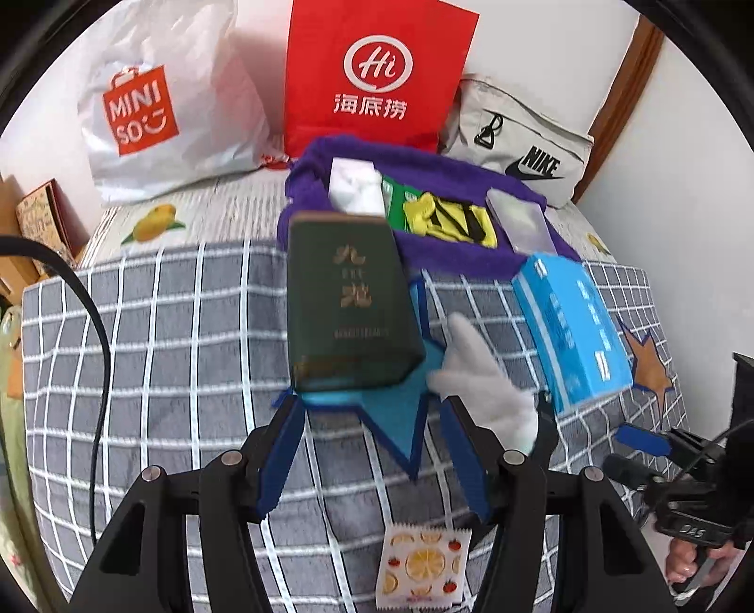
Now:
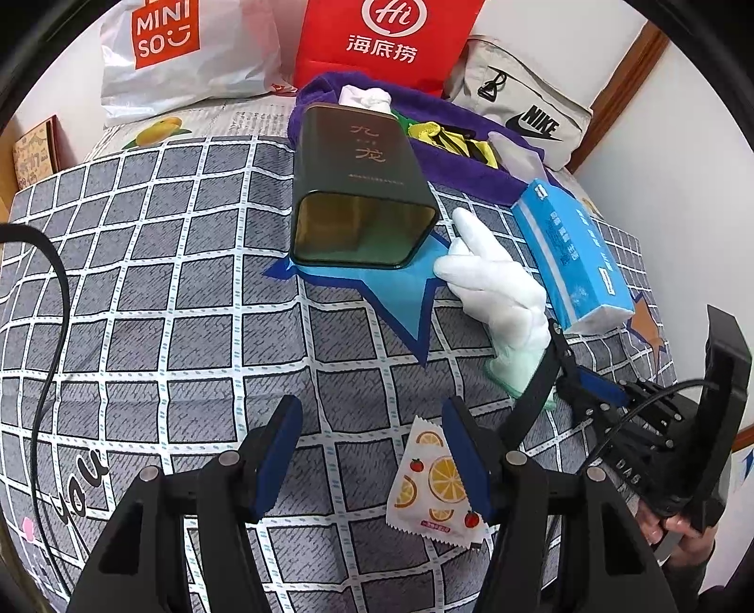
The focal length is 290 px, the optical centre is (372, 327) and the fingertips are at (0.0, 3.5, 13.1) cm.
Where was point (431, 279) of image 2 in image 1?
[425, 395]
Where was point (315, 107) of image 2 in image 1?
[300, 220]
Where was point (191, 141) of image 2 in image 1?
[185, 250]
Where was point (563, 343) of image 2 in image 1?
[553, 432]
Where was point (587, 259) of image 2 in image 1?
[583, 346]
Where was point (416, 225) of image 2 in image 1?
[408, 353]
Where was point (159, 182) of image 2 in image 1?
[161, 301]
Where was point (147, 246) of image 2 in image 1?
[162, 373]
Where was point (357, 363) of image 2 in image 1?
[358, 484]
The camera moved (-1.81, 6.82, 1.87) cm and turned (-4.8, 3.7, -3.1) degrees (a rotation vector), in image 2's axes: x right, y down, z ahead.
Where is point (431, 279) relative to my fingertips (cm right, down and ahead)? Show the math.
Match in image 1: (425, 395)
Lens distortion: small
With the camera's turn undone = (425, 395) rotated by (4.8, -3.7, 3.1) degrees = (402, 371)
Parallax in y = 371 - 279 = 92 px
Pixels from centre = 371 - 327 = 44 px
Depth = (focal length * move down - pixels from centre * move ahead) / parallax = (290 * 6.82 - 44 * 1.87) / 92 = (1977.8 - 82.28) / 92 = 1895.52 / 92 = 20.6 cm
Right of the camera = (x - centre x) * depth / focal length = (431 - 372) * 20.6 / 290 = 4.2 cm
Down from the camera = (y - centre y) * depth / focal length = (279 - 327) * 20.6 / 290 = -3.4 cm
From the fingertips = (right, down, depth) - fingertips = (4.2, -3.4, 20.6) - (0.0, 3.5, 13.1) = (4.2, -6.9, 7.5) cm
Is that point where the fingertips would close? no
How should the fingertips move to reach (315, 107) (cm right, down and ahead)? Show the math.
Match in image 1: (300, 220)
Lens distortion: too large to triangulate
Depth by eye: about 16.8 cm
Right of the camera: about -4.2 cm
Down from the camera: about -16.5 cm
From the fingertips = (right, down, depth) - fingertips = (-4.2, -16.5, 16.8) - (0.0, 3.5, 13.1) = (-4.2, -20.0, 3.7) cm
Is that point where the fingertips would close? no
